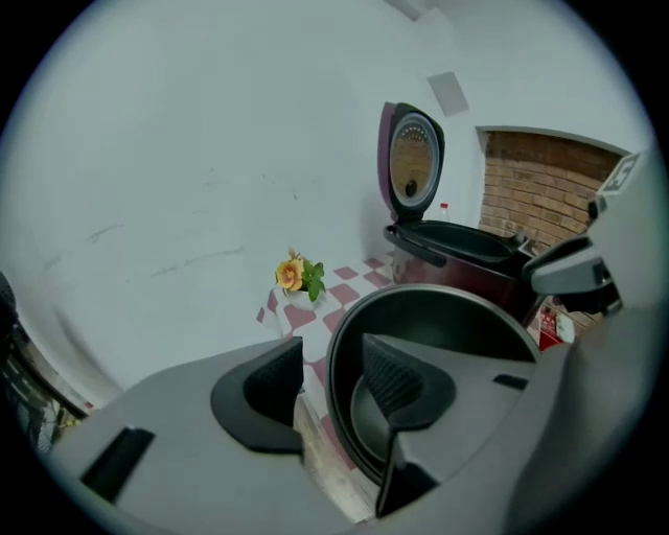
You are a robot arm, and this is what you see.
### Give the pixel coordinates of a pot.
(459, 315)

